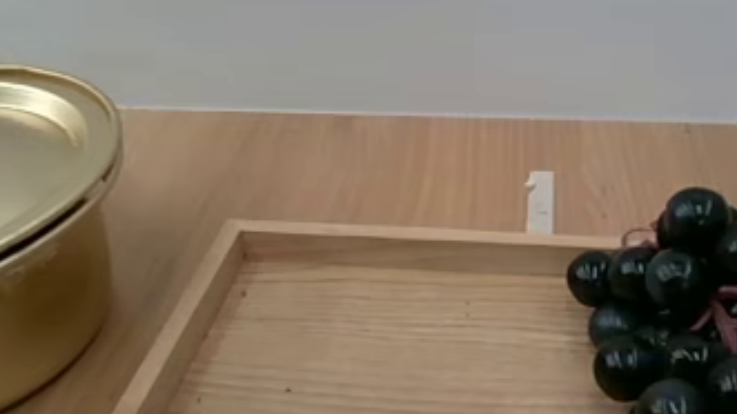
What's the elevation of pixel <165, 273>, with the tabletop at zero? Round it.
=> 0 centimetres
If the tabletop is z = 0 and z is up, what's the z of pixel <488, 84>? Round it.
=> 2 centimetres
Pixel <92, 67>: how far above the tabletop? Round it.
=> 3 centimetres
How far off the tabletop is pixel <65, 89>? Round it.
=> 7 centimetres
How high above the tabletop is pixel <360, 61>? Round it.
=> 3 centimetres
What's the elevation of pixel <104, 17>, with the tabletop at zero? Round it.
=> 6 centimetres
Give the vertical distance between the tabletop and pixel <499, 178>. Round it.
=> 0 centimetres
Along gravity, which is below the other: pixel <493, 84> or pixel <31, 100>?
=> pixel <493, 84>
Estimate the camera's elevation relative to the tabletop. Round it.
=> 22 centimetres
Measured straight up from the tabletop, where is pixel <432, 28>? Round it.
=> 5 centimetres
